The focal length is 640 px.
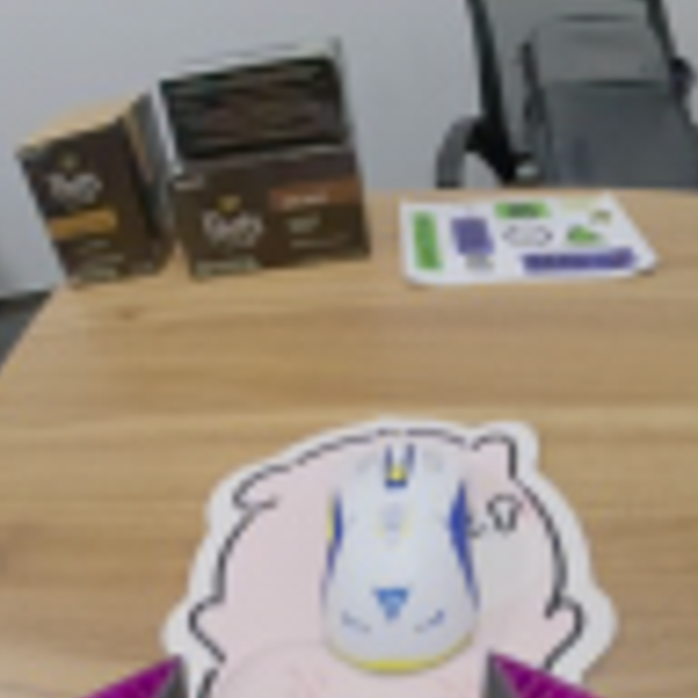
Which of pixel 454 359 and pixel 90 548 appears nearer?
pixel 90 548

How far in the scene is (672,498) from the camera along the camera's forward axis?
0.956ft

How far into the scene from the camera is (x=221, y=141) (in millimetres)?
463

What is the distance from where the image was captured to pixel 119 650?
26.3cm

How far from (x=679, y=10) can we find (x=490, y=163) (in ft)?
2.562

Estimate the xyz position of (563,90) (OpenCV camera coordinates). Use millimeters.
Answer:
(378, -463, 1015)

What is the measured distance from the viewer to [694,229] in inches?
19.81

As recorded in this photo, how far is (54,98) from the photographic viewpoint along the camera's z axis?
5.248 ft

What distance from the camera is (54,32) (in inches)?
58.05

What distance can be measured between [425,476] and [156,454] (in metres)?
0.178

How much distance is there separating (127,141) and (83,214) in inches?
3.01

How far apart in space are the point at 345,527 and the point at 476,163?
155.4 cm

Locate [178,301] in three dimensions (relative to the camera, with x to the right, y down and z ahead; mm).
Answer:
(-138, -40, 504)

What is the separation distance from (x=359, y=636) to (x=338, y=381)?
19.0cm

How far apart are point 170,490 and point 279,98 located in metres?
0.287

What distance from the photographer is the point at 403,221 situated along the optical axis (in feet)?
1.806

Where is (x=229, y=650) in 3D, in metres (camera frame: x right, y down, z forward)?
(-0.052, 0.131, 0.253)

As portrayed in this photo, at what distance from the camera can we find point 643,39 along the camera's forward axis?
999 mm

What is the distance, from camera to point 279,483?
1.094 ft

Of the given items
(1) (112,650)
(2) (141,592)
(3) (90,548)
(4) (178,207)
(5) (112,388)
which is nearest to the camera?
(1) (112,650)

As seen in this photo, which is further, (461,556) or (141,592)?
(141,592)

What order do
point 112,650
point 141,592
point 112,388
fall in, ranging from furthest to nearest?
point 112,388 > point 141,592 > point 112,650
